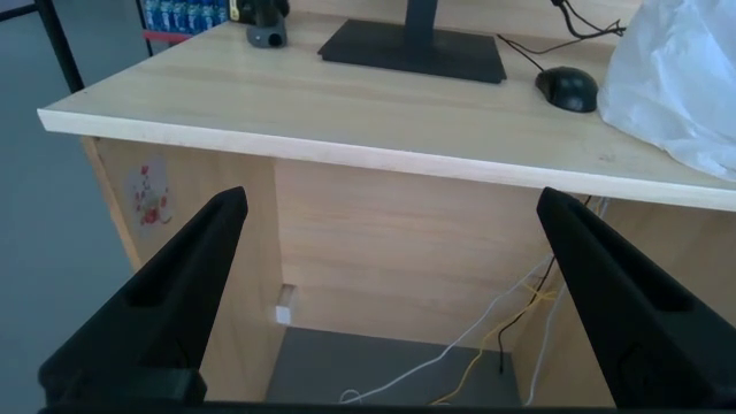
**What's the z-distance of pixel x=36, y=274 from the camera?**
roughly 131.8 cm

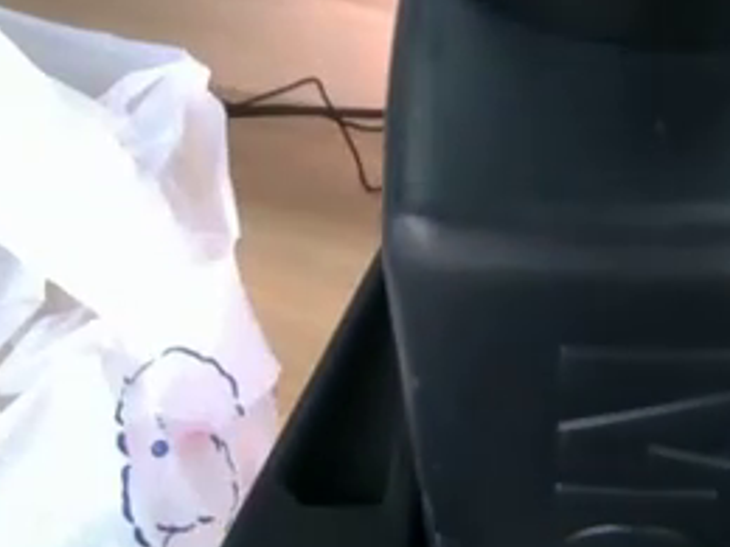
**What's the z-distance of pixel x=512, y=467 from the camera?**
roughly 6.4 cm

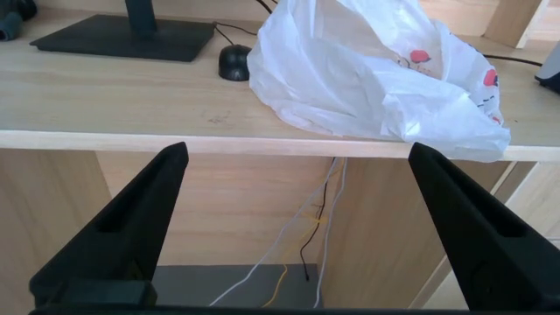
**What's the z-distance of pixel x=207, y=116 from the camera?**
roughly 28.5 cm

